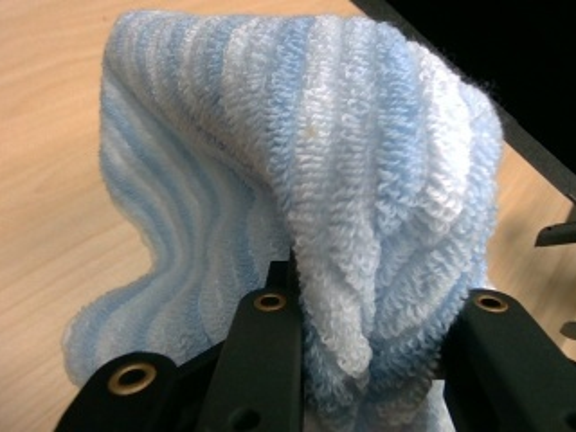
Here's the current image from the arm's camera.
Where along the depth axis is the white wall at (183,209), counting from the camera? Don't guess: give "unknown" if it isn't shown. unknown
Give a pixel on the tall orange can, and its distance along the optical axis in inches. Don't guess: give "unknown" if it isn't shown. unknown
